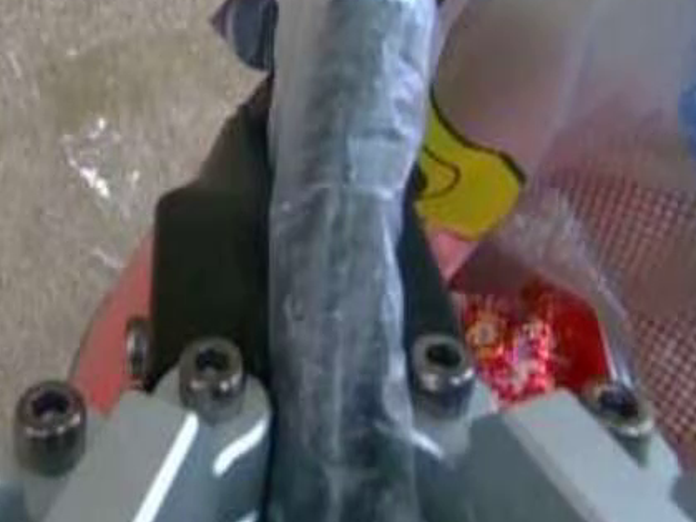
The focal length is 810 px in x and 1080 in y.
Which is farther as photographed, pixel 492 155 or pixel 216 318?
pixel 492 155

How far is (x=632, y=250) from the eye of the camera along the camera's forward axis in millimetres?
252

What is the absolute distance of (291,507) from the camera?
0.093 metres

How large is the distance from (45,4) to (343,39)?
1.475 feet

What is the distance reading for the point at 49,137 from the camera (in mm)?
470

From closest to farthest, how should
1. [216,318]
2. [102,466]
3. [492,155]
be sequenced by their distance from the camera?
[102,466], [216,318], [492,155]

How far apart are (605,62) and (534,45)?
2.2cm

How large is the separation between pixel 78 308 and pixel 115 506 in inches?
15.58

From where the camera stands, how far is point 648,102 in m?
0.208

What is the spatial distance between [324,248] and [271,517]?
2.4cm

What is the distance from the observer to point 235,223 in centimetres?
11.1

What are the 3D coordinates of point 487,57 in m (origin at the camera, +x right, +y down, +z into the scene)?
(0.029, -0.032, 0.177)

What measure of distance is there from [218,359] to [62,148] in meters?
0.413

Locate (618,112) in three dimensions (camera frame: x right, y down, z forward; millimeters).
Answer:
(64, -27, 209)

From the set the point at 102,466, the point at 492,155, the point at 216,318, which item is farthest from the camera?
the point at 492,155

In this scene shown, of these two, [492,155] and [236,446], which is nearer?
[236,446]

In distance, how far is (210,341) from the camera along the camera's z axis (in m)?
0.096

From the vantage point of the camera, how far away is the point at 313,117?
3.91 inches

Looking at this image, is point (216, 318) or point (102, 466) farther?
point (216, 318)

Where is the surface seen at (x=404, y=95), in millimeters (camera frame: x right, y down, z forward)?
(6, -15, 100)

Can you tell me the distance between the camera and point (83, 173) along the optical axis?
47.4 centimetres

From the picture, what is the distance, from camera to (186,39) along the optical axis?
534 millimetres

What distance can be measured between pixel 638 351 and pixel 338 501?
0.644 ft
